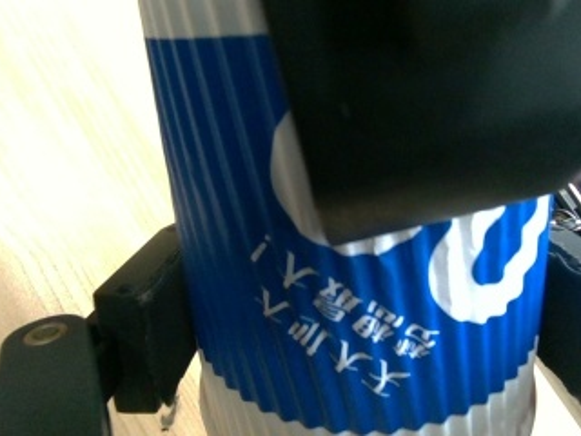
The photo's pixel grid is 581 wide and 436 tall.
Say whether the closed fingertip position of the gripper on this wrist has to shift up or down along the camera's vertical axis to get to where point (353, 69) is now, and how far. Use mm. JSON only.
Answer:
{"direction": "up", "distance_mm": 22}

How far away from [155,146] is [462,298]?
174 millimetres

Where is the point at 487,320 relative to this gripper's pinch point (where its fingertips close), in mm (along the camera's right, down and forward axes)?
(10, 9, -56)

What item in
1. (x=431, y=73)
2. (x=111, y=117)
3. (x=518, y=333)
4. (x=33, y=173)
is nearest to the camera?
(x=431, y=73)

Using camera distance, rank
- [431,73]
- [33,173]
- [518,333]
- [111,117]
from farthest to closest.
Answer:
[111,117] > [33,173] > [518,333] > [431,73]

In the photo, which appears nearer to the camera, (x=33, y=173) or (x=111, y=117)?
(x=33, y=173)

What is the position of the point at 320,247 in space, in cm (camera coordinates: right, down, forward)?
(0.4, 0.4, 5.0)

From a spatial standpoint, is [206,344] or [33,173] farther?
[33,173]

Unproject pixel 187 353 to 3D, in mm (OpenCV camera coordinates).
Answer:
(-20, 27, 80)

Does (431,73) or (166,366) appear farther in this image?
(166,366)

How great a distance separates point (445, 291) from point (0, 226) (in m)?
0.131

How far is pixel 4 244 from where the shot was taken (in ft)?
0.408

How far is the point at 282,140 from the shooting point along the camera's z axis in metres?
0.047

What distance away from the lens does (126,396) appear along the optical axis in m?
0.072

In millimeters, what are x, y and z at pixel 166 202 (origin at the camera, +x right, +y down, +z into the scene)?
(-54, -7, 180)

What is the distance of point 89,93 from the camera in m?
0.185

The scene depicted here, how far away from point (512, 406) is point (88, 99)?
7.59 inches

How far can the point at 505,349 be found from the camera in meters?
0.059

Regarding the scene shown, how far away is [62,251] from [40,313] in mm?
23

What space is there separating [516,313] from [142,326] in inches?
2.33

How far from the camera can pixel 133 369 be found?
6.9 centimetres

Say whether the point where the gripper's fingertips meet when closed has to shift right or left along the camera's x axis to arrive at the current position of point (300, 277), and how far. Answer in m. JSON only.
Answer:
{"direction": "left", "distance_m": 0.018}

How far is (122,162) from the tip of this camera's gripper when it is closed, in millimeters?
115

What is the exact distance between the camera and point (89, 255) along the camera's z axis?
0.141 metres

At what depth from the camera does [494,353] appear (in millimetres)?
58

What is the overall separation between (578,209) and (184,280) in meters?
1.931

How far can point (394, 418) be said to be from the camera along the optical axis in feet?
0.189
